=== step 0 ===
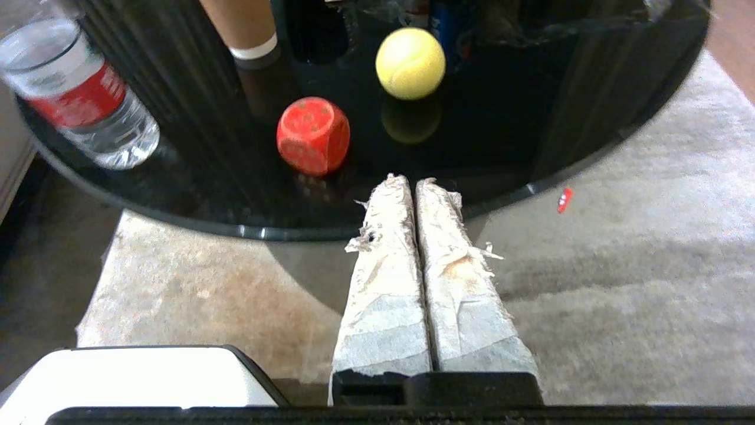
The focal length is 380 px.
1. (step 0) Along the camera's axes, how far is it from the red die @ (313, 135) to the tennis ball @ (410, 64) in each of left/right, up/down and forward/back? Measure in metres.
right by 0.082, then up by 0.072, then forward by 0.033
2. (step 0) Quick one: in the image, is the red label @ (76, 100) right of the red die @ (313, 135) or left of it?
left
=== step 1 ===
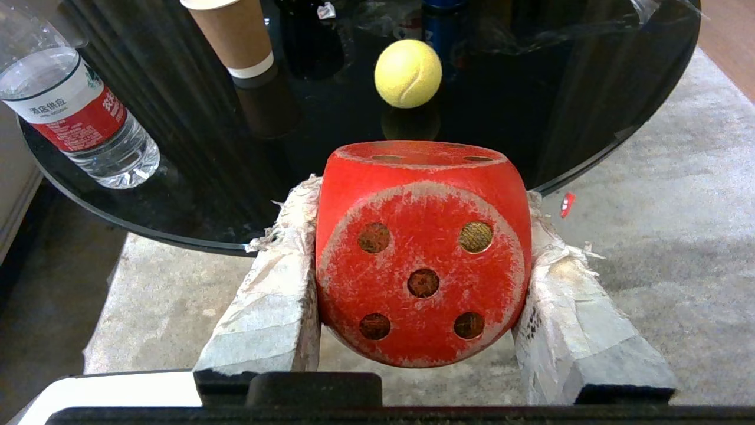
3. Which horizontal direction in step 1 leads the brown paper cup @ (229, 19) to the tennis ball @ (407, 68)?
right
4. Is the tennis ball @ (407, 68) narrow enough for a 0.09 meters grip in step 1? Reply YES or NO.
YES
